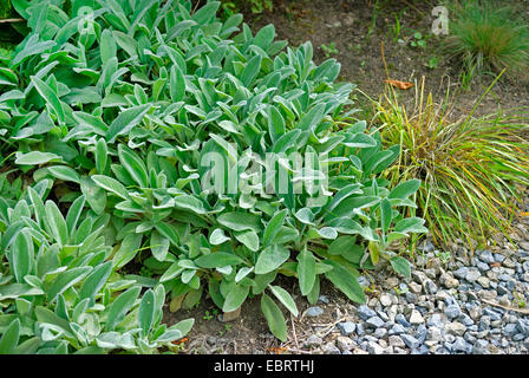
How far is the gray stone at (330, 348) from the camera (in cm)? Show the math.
Opposite edges: (322, 350), (340, 350)
Actual span: about 6.8 cm
Span in pixels = 340 - 322 = 18 px
Focal length: about 570 px
Distance from the camera = focal length * actual span / span in pixels = 570 * 6.8 / 18 = 215.3 cm
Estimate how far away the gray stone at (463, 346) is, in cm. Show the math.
Opposite edges: (452, 346), (471, 346)
Actual span: about 7.5 cm
Span in pixels = 471 - 452 = 19 px
Distance from the camera = focal length * actual span / span in pixels = 570 * 7.5 / 19 = 225.0 cm
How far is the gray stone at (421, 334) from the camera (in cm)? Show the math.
Opposite edges: (420, 324), (420, 343)
Actual span: about 7.7 cm
Span in pixels = 343 - 324 = 19 px
Distance from the camera = focal length * actual span / span in pixels = 570 * 7.7 / 19 = 231.0 cm
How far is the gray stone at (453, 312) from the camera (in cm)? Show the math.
Opposite edges: (444, 311), (461, 311)
Actual span: about 7.3 cm
Span in pixels = 461 - 444 = 17 px
Distance from the camera = focal length * actual span / span in pixels = 570 * 7.3 / 17 = 244.8 cm
